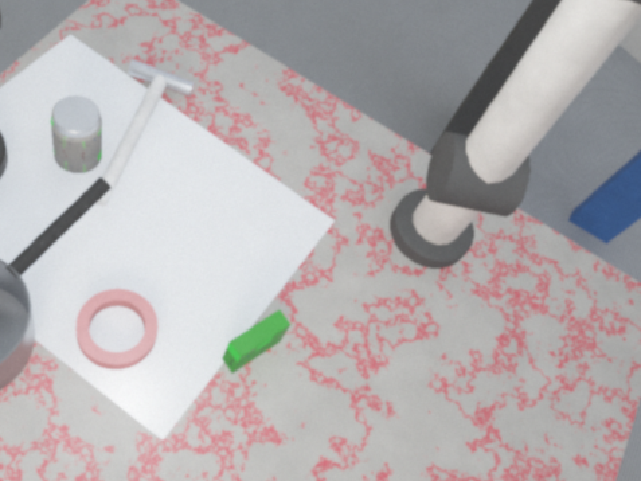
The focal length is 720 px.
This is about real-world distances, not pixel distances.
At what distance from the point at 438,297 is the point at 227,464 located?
426 millimetres

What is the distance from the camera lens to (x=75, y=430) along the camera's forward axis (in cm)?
90.6

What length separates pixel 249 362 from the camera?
100.9 centimetres

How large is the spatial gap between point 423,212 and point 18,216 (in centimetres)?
61.3

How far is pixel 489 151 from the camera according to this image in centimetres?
96.5

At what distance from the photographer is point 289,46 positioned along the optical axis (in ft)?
8.130

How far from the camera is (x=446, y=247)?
1157mm

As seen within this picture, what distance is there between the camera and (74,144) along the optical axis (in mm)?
1007

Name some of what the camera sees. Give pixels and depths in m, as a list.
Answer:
- box (255,341): 0.952 m
- hammer (141,117): 1.129 m

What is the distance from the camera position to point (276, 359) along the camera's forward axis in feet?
3.371

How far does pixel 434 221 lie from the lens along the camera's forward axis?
1.113 meters

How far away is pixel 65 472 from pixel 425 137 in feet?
5.954

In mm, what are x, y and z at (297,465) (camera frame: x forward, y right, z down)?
(965, -31, 302)

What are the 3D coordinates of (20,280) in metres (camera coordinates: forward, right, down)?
(0.881, -0.379, 0.050)
